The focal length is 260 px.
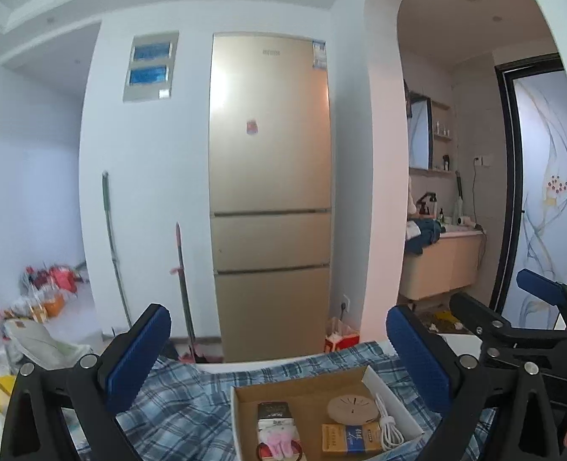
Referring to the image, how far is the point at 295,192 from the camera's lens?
3.566 feet

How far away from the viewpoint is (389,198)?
1.280 metres

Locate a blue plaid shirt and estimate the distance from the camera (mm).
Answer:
(178, 418), 289 mm

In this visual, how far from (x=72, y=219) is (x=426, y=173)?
3.953 m

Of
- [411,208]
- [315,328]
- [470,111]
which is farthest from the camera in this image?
[470,111]

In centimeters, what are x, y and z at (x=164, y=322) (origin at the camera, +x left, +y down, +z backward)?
(4.9, 3.8, -9.4)

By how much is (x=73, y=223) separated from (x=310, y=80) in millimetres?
3305

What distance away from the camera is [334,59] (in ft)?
4.891

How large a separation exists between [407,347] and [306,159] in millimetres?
1050

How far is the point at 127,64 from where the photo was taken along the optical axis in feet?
3.976

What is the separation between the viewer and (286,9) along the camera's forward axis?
54.12 inches

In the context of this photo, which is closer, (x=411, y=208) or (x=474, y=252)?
(x=411, y=208)

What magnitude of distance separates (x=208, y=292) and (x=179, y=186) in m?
0.691

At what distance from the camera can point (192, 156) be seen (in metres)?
1.437

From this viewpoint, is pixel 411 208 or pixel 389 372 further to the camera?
pixel 411 208

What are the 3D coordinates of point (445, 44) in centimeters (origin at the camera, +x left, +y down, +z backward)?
(-132.4, -150.9, -139.1)

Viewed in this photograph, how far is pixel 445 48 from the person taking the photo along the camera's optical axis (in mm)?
1440

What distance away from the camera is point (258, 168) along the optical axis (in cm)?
103.7

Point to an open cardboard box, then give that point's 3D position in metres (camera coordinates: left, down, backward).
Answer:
(301, 387), at (-0.031, 0.263, -0.379)

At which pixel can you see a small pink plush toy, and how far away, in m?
[280,444], 0.241 m

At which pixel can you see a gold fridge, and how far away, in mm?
(269, 199), 1068 mm
